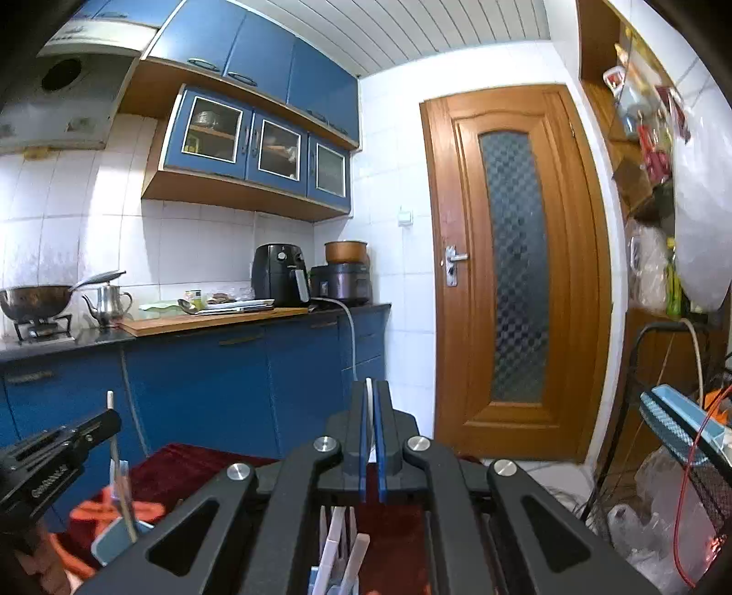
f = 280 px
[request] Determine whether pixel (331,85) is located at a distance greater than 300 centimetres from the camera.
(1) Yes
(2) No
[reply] 2
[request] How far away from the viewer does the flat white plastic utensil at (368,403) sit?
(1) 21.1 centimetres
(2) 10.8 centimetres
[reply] 2
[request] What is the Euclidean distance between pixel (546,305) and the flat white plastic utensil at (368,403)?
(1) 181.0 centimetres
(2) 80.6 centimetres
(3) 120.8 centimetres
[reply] 3
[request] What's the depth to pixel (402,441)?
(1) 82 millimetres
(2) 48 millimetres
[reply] 1
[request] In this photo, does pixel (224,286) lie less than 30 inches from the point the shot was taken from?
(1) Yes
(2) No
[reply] 2
